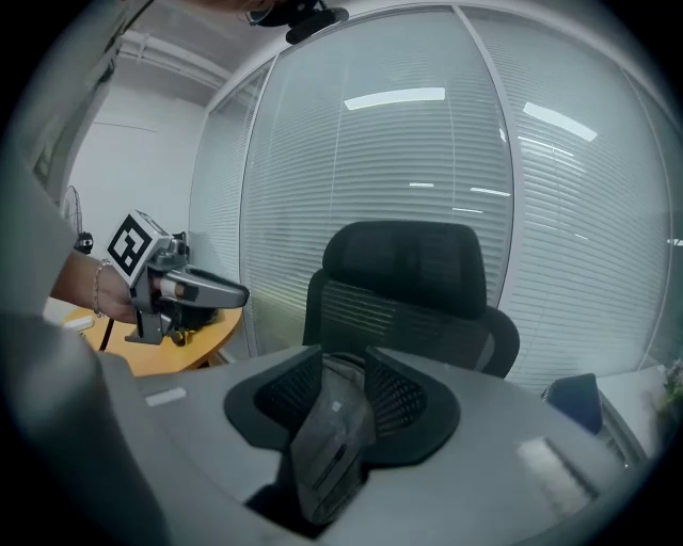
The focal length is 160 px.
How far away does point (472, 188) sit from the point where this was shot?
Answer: Looks like 32.9 centimetres.
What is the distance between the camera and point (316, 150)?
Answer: Approximately 51.9 centimetres.
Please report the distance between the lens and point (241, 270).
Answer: Maybe 78.6 centimetres.
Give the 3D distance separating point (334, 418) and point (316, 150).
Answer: Roughly 82.2 centimetres in a straight line.
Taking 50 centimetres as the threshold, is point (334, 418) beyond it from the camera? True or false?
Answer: False
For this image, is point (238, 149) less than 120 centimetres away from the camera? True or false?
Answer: True
